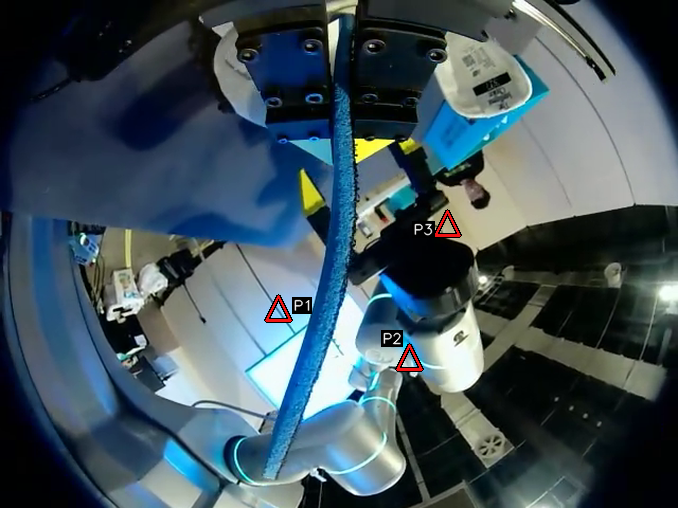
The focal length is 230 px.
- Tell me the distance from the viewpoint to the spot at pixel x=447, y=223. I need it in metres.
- approximately 2.65 metres
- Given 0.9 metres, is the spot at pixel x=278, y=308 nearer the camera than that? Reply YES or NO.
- NO
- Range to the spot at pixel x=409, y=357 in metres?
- approximately 0.30 metres
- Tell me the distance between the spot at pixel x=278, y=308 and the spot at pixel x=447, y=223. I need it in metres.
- approximately 2.26 metres
